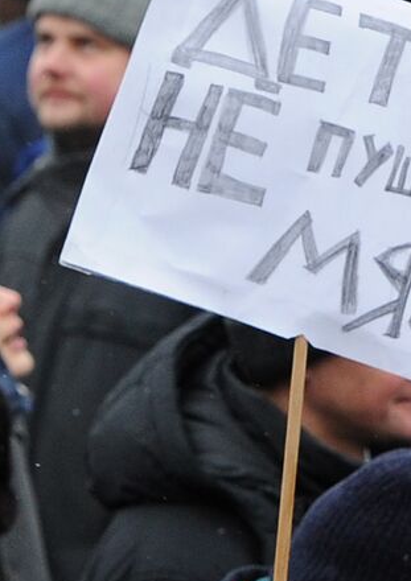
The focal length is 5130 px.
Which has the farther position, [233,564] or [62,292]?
[62,292]

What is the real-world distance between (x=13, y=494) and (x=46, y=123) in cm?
241

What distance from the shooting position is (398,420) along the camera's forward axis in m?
7.37

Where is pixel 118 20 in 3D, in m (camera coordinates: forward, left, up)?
(9.57, 0.16, 0.50)

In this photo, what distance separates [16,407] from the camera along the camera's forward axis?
26.8 feet

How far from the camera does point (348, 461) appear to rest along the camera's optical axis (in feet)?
24.1

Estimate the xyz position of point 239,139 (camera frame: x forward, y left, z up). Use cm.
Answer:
(577, -4, 17)

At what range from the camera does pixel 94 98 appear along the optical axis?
957 centimetres

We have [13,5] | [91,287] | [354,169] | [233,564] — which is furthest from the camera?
[13,5]

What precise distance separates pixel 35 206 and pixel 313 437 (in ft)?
7.33

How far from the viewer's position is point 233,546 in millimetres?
7232

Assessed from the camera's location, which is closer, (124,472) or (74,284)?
(124,472)

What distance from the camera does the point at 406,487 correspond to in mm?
6461

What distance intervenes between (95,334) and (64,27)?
83 centimetres

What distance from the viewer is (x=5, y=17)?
11635 millimetres

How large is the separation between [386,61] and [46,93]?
12.6 feet

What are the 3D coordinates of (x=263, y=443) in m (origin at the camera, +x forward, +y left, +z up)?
(7.34, -0.08, -0.22)

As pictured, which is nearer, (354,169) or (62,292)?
(354,169)

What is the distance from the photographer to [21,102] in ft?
34.5

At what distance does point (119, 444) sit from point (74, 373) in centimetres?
163

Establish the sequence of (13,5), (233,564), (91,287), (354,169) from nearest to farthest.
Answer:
(354,169), (233,564), (91,287), (13,5)

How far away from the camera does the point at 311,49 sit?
578 centimetres

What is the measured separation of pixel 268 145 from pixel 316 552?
84cm
